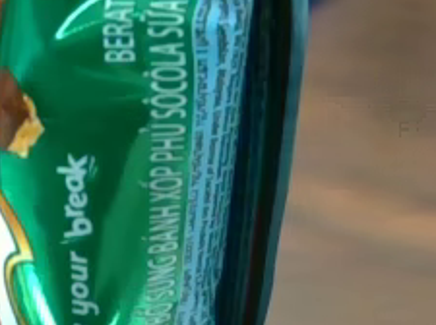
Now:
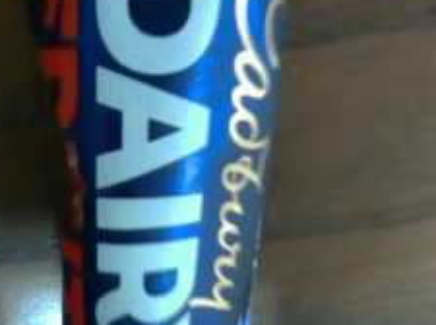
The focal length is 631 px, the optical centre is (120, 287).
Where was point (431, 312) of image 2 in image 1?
[295, 215]
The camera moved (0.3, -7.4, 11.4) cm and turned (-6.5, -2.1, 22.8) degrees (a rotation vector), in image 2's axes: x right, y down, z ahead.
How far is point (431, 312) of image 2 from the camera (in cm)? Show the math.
In image 1: (295, 215)
Lens distortion: small
Without the rotation = (295, 215) rotated by (6.5, 2.1, -22.8) degrees = (267, 72)
Disparity in y = 72 − 312 = -240 px
Pixels from centre = 72 − 287 = -215 px
Depth = (focal length × move down − pixels from centre × move ahead) / disparity = (631 × (-7.4) − (-215) × 11.4) / (-240) = (-4669.4 − (-2451)) / (-240) = -2218.4 / (-240) = 9.2 cm
